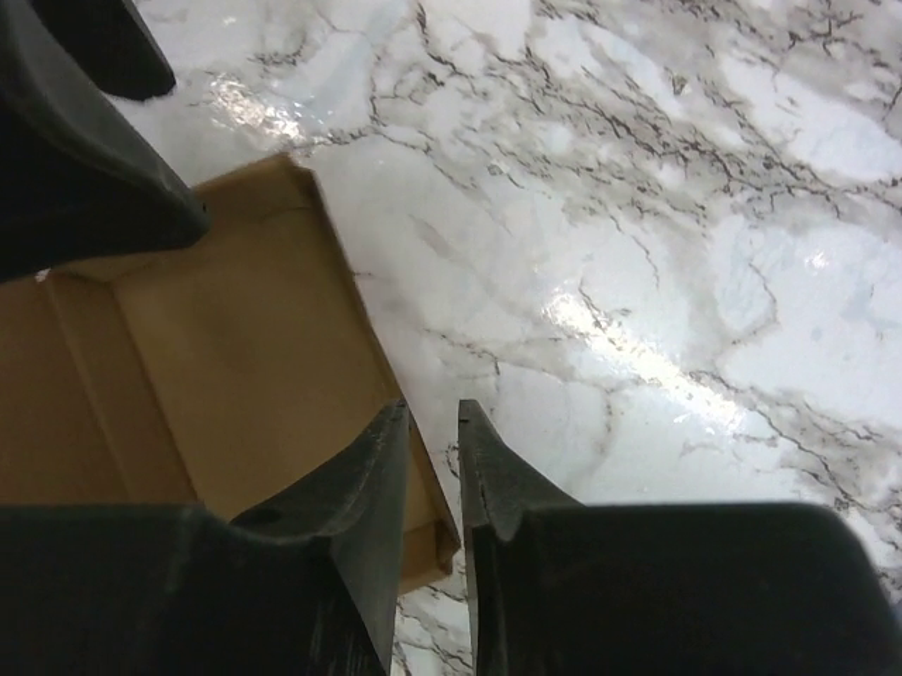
Q: Determine if the thin brown cardboard paper box at (205,372) is positioned left of the end effector. True or false?
A: True.
Q: How far past the fingertips, in the pointing direction, is the thin brown cardboard paper box at (205,372) (cm)? Digits only.
A: 3.5
